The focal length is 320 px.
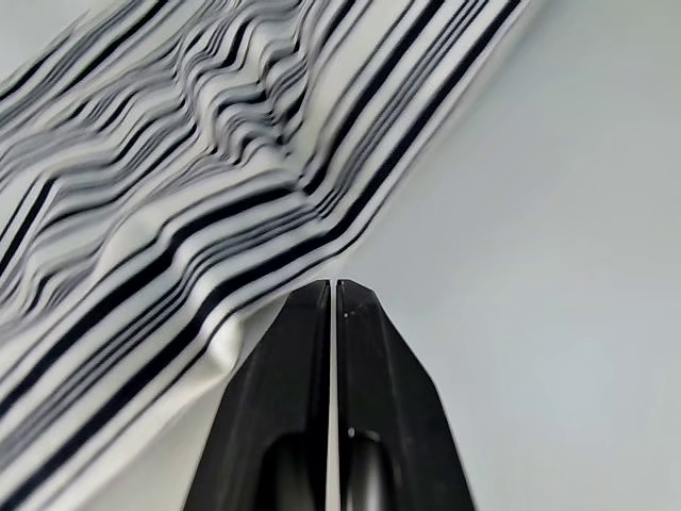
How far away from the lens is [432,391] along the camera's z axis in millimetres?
59

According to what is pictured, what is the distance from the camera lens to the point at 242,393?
0.058m

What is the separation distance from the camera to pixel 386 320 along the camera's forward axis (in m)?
0.072

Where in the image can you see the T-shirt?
(160, 192)

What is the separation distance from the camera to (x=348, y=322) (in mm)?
70

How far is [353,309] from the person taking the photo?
2.92 inches

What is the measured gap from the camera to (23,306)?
13.4 cm

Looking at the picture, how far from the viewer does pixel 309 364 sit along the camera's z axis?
2.39 inches
